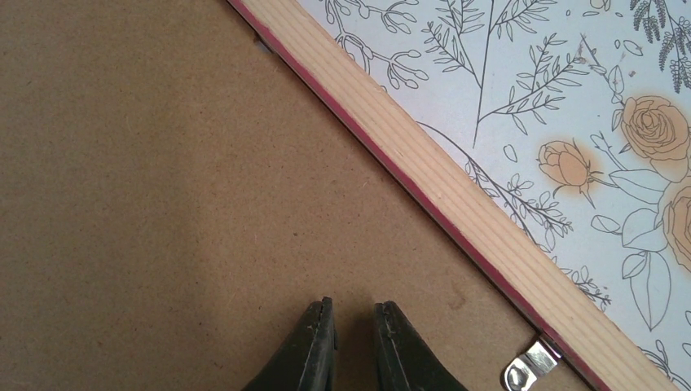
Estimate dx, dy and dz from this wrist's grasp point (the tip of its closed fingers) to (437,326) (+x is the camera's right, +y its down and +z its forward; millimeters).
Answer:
(25, 4, 8)

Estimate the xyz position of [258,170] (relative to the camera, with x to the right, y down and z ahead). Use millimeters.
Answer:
(-27, -7, 109)

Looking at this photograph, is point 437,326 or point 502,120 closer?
point 437,326

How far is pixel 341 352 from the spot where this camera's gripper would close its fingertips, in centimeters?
1.2

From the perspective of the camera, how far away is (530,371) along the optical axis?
0.333 feet

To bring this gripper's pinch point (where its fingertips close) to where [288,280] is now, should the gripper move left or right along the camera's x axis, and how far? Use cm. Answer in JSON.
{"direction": "left", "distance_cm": 1.9}

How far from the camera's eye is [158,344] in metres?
0.099

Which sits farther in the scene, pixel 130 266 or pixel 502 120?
pixel 502 120

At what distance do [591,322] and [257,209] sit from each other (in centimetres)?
10.2

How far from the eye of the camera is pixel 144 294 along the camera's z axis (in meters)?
0.101

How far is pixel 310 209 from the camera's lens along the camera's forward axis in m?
0.108

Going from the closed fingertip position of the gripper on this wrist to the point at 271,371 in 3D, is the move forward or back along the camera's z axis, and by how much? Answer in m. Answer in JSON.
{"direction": "back", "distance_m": 0.037}

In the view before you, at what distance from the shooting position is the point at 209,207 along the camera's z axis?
0.106 m

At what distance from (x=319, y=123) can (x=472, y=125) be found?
56 millimetres

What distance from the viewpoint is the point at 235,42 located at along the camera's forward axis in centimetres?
11.8

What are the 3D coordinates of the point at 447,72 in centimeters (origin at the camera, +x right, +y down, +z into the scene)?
(3.8, -4.6, 13.2)

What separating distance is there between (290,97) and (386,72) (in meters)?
0.040

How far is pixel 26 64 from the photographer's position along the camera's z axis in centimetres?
11.2

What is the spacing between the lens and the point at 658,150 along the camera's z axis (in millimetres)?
129

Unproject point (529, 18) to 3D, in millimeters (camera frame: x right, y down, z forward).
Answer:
(73, -70, 140)

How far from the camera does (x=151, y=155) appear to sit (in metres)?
0.108

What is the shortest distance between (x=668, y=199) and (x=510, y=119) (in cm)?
6.2

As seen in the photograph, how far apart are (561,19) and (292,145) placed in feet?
0.394

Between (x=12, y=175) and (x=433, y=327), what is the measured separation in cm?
13.4
